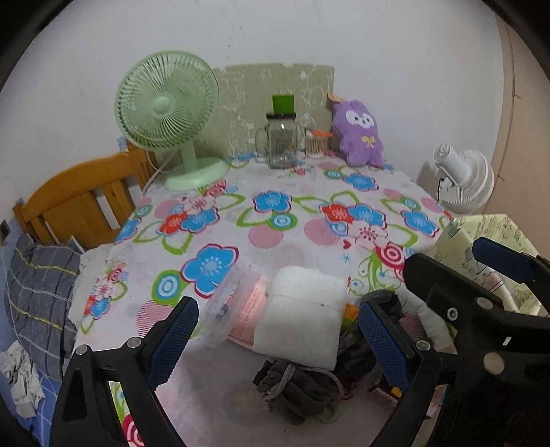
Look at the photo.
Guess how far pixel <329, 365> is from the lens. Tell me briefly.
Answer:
The distance between the lens and pixel <329, 365> is 0.147 metres.
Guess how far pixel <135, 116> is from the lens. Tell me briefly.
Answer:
The distance between the lens and pixel <135, 116> is 0.288 metres.
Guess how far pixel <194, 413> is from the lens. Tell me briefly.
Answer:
The distance between the lens and pixel <194, 413> is 0.139 metres.
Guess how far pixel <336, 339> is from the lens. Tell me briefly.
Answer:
The distance between the lens and pixel <336, 339> is 0.160 metres.
